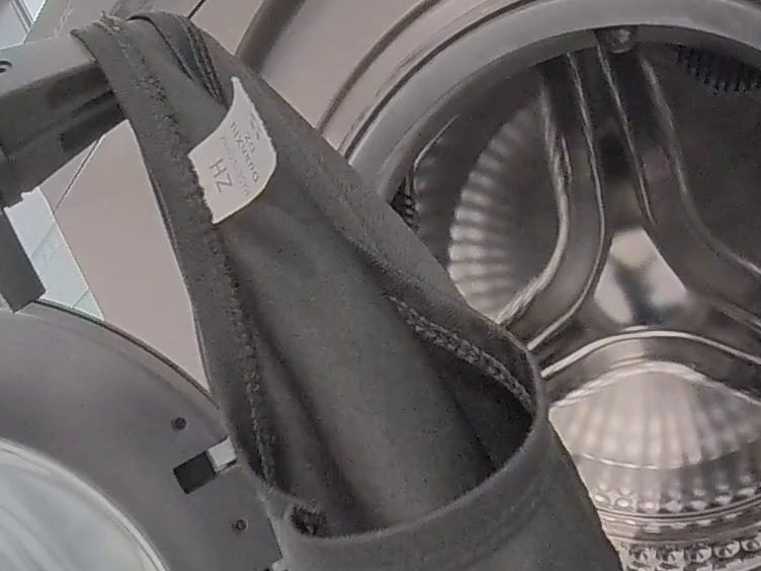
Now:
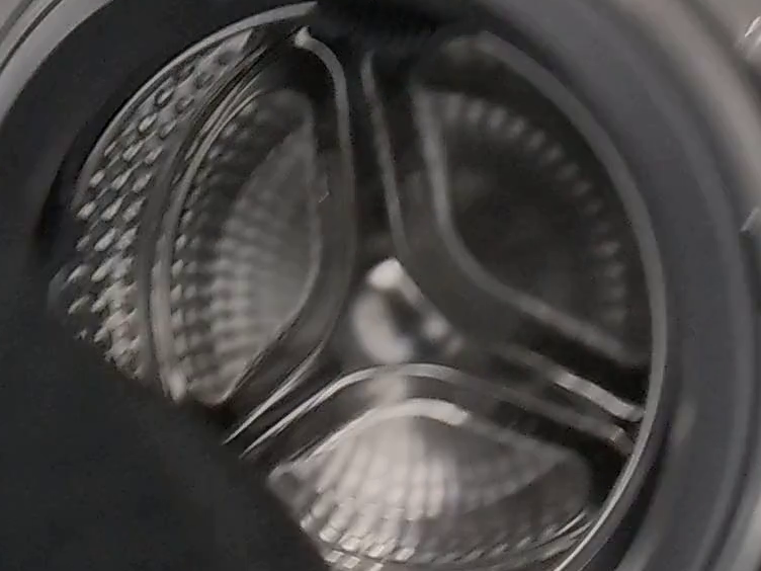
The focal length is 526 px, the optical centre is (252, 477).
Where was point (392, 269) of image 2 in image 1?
[629, 247]
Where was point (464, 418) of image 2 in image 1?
[697, 378]
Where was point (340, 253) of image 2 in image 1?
[587, 232]
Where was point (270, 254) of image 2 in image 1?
[501, 223]
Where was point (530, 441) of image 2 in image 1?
[755, 402]
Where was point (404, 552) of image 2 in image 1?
[637, 505]
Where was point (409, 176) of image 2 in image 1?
[648, 151]
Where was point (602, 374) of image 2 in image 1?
out of view
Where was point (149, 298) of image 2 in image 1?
hidden
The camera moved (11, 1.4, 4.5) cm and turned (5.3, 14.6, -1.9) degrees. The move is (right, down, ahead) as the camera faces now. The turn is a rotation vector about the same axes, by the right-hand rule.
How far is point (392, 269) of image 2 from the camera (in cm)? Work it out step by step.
In image 1: (629, 247)
Lens distortion: too large to triangulate
Depth ≈ 38.7 cm
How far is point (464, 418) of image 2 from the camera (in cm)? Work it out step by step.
In image 1: (697, 378)
Lens distortion: too large to triangulate
Depth ≈ 41.6 cm
